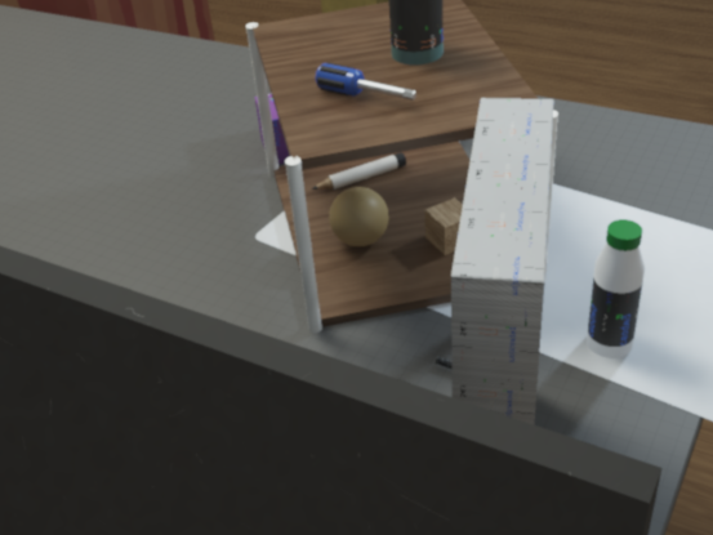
Which lies at the greater depth: the screwdriver at pixel 353,83 or the box at pixel 502,258?
=> screwdriver
Camera-to-bottle at pixel 616,290 range, in mm?
=> 864
does the marker at pixel 362,172 sit further than 1700 mm away from the lens
=> No
Work out how far the marker at pixel 362,172 is from the screwdriver at pixel 353,83. Answer in mm.
=> 250
Of the two, pixel 289,442 and pixel 313,173, which one is farther back?
=> pixel 313,173
camera to pixel 390,168 distance pls
Answer in mm.
=> 1166
What's the straight distance from pixel 636,143 over to the box at pixel 502,258, in mm?
=> 719
